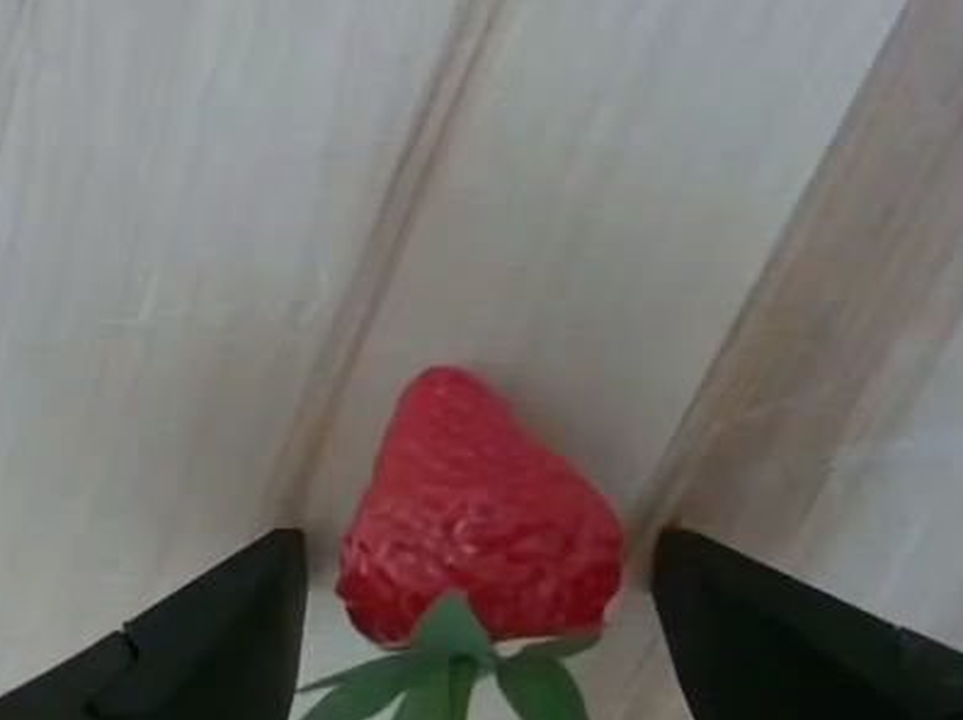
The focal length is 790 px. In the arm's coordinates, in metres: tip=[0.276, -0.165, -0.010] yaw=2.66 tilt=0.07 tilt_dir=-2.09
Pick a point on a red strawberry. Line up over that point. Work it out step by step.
Red strawberry: at (479, 517)
Spot straight below the gripper: (488, 570)
Offset right in the image ~ -0.003 m
Offset up in the image ~ 0.016 m
Image right, in the arm's axes = (cos(yaw), sin(yaw)) = (cos(2.66), sin(2.66)) = (-0.886, 0.463)
Image up, in the arm's axes = (-sin(yaw), cos(yaw)) = (-0.463, -0.886)
Move = offset right * image right + offset up * image up = -0.003 * (-0.886, 0.463) + 0.016 * (-0.463, -0.886) = (-0.005, -0.016) m
New position = tip + move = (0.276, -0.165) + (-0.005, -0.016) = (0.271, -0.181) m
Length of the move = sqrt((-0.005)**2 + (-0.016)**2) = 0.017 m
Already lined up (within 0.02 m)? 0.017 < 0.02, so yes
